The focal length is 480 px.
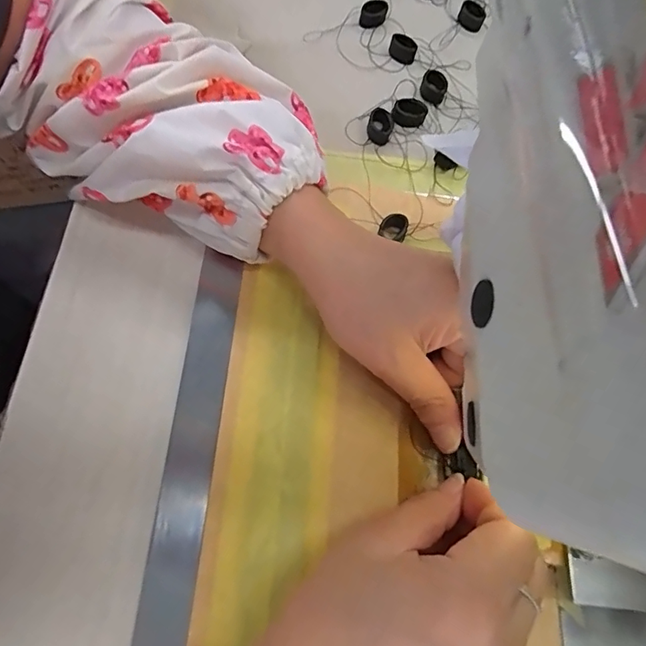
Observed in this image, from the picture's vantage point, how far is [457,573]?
154 mm

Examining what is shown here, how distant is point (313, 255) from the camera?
0.211m

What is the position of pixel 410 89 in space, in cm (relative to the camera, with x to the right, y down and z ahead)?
(5.4, -14.4, 30.0)

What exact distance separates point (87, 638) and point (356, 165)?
26.2 centimetres

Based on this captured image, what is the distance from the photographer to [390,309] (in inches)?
7.96

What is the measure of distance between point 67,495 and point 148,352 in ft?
0.237

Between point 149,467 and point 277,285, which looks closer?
point 149,467

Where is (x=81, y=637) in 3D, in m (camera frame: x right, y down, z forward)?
(-0.097, 0.126, 0.192)

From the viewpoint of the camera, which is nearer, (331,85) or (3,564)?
(3,564)

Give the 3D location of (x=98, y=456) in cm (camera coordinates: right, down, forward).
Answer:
(-10.4, 6.2, 22.1)

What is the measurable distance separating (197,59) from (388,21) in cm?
18.1

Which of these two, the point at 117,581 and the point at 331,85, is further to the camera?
the point at 331,85

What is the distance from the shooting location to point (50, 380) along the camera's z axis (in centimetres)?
22.9

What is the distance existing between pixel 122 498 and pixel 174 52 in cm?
19.9

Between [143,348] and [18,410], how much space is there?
62 millimetres

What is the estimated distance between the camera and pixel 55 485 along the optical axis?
0.213 meters

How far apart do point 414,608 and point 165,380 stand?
0.148 meters

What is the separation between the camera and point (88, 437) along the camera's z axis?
0.734 feet

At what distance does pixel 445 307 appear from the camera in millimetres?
196

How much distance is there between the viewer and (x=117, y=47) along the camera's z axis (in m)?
0.212

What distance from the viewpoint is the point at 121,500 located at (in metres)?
0.214
